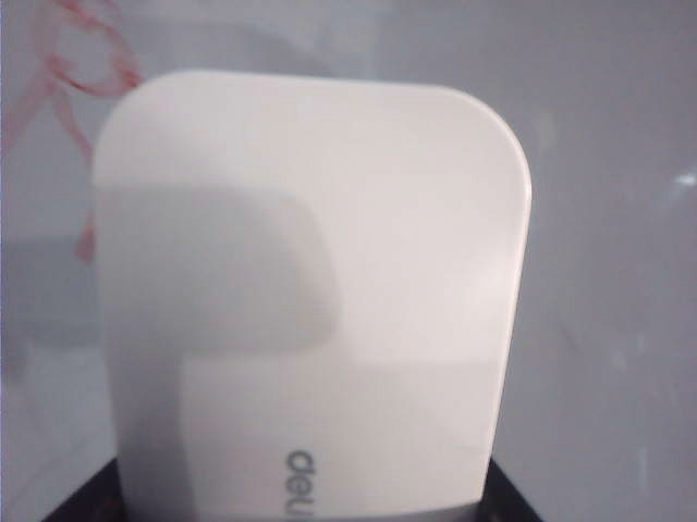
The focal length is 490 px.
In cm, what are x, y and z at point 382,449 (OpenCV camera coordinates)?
(0.4, 2.8, 7.4)

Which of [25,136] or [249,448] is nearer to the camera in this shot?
[249,448]

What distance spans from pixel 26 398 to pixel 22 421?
0.033ft

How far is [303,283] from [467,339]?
2.4 cm

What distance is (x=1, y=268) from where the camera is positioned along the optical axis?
15.0 cm

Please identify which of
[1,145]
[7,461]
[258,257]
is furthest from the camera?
[7,461]

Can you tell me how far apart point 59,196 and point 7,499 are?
11.9 centimetres

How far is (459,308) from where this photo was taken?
2.65 inches

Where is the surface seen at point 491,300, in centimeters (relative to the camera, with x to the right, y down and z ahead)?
(1.9, 0.6, 6.8)

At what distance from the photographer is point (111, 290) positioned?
0.062 metres

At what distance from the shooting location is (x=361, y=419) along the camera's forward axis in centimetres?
7.3

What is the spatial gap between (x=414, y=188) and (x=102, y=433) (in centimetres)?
14.7

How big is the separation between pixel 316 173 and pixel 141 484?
0.171 ft

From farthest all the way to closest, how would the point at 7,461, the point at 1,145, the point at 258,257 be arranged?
the point at 7,461 → the point at 1,145 → the point at 258,257

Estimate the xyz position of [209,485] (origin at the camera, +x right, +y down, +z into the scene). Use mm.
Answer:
(-21, 33, 74)

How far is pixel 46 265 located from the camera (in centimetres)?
14.8

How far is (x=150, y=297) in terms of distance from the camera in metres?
0.062

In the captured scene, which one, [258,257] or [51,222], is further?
[51,222]

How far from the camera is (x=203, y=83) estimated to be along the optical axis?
0.059 meters

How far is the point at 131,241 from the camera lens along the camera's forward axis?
0.197 feet

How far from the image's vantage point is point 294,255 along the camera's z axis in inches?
2.43

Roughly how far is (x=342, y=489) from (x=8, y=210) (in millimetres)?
130
